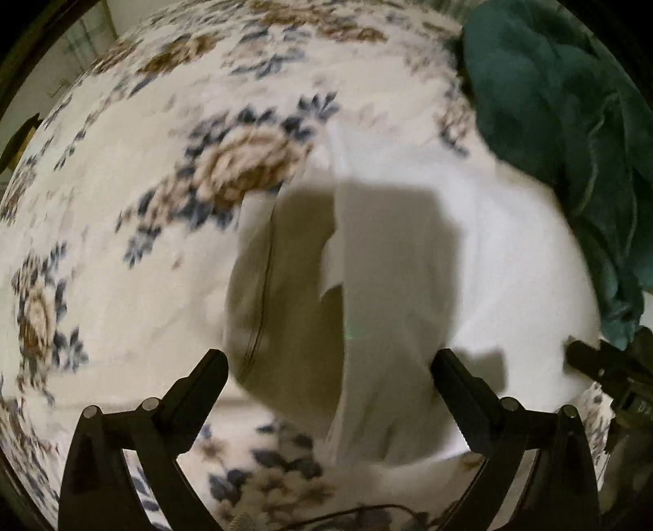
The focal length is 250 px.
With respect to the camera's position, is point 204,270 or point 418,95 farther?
point 418,95

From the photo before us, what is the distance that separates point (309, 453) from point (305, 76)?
392 mm

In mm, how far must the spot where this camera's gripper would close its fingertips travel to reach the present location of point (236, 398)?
88

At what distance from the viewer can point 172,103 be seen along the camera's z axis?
0.213 m

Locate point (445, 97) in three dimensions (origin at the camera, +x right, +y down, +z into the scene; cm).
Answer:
(16.5, -25.5, 26.2)

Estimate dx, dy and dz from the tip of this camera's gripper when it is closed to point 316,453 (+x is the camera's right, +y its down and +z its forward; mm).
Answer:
(-10, 98, 24)

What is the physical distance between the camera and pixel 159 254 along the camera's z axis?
0.579 feet

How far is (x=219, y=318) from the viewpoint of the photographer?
17.0 cm

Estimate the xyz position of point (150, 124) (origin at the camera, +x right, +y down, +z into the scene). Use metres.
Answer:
(-0.216, -0.183, 0.203)

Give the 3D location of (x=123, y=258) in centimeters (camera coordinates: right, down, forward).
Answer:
(-18.8, -1.6, 17.1)

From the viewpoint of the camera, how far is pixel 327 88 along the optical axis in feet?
0.782

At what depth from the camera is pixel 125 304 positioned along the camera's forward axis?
6.42 inches

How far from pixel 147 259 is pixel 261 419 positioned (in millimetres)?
160

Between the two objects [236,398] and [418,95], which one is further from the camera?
[418,95]

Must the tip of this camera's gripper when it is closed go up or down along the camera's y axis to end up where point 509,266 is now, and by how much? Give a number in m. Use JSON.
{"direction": "up", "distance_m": 0.041}

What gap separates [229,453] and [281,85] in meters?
0.373

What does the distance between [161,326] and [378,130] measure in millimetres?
277

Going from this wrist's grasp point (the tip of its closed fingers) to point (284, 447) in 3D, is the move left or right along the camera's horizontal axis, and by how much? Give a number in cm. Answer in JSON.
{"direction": "left", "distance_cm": 3.3}

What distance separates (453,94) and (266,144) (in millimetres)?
291

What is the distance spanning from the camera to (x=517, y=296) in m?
0.138

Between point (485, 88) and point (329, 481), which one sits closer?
point (329, 481)

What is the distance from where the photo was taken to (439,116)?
0.251 m

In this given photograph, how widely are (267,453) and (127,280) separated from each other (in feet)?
0.604

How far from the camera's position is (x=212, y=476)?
13.4cm

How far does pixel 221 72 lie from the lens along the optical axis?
23.2 cm
